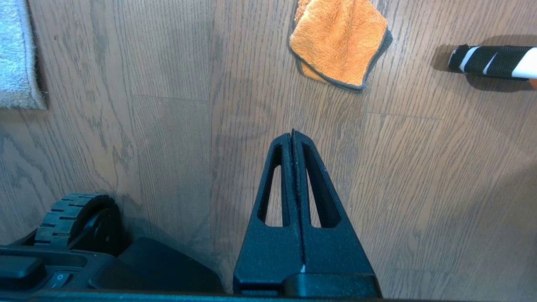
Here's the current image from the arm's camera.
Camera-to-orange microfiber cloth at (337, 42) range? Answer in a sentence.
As far as I can tell, the orange microfiber cloth at (337, 42) is 36.6 centimetres from the camera.

